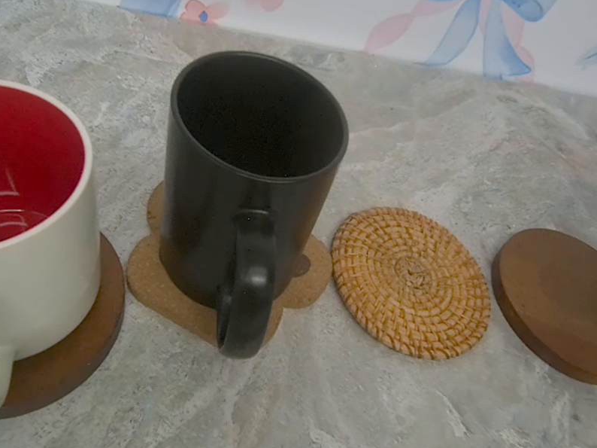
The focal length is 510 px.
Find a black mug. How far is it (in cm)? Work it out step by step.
Location: (259, 122)
Edges: (187, 294), (282, 61)
Size in pixels = √((282 − 187)² + (294 − 61)²) = 252 px
Real size ≈ 12.0 cm
Distance from the camera = focal length × real size / size in pixels = 510 × 12.0 / 252 = 24.3 cm
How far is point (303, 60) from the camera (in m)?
0.45
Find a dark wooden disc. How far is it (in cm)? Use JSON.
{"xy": [554, 281], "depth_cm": 34.0}
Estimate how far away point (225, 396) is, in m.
0.25
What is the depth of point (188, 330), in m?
0.27
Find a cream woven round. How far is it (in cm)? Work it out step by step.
Location: (413, 291)
Edges: (346, 219), (472, 346)
Size in pixels = √((472 − 346)² + (346 − 219)²) = 179 px
Real size ≈ 10.6 cm
Distance from the camera = focal length × real size / size in pixels = 510 × 10.6 / 179 = 30.2 cm
